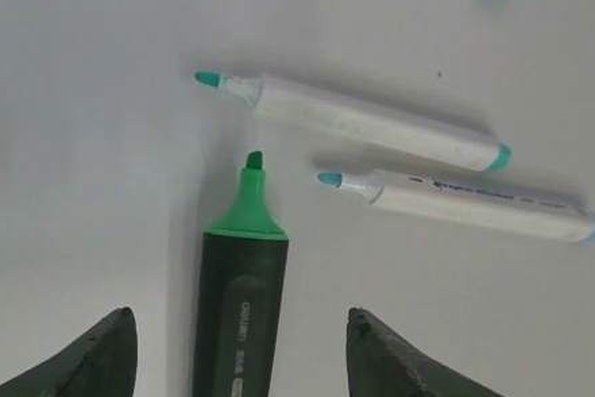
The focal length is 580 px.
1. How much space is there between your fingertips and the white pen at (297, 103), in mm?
75 millimeters
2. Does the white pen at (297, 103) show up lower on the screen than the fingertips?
no
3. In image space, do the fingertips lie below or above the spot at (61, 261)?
below
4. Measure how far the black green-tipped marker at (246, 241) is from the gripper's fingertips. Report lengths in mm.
35 millimeters
